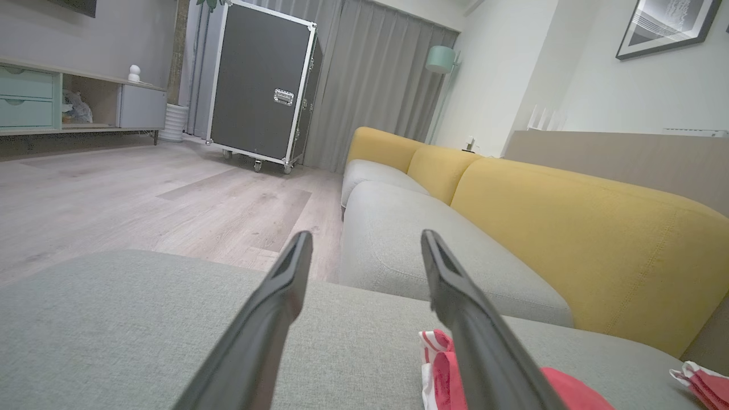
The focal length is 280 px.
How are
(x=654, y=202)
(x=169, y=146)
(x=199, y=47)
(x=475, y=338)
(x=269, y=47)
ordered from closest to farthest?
(x=475, y=338) < (x=654, y=202) < (x=269, y=47) < (x=169, y=146) < (x=199, y=47)

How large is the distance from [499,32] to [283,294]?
2.930 m

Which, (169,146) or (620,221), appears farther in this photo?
(169,146)

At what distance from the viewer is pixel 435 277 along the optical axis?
0.086m

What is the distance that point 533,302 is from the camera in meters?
0.658

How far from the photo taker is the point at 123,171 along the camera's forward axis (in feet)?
5.341

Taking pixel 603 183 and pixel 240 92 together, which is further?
pixel 240 92

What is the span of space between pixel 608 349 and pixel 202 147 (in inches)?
129.53

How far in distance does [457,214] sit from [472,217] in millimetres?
151

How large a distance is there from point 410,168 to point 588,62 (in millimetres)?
1499

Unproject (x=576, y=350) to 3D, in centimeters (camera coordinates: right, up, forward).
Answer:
(32.4, -20.4, 41.0)

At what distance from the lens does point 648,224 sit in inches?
24.70

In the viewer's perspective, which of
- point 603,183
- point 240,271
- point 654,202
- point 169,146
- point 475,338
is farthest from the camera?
point 169,146

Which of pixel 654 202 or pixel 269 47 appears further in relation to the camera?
pixel 269 47

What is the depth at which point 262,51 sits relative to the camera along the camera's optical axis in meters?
2.212

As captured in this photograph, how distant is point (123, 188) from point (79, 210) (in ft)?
1.149

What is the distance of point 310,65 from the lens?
236.1 cm

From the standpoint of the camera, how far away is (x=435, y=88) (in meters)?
3.481

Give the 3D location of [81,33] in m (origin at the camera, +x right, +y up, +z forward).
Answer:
(-1.962, 1.272, 1.794)

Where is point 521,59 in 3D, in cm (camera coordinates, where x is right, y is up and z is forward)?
(107.6, 107.1, 185.0)

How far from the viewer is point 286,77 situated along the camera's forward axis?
228.8cm

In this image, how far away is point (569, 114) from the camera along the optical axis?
5.489ft

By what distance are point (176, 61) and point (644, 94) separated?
348.8 cm
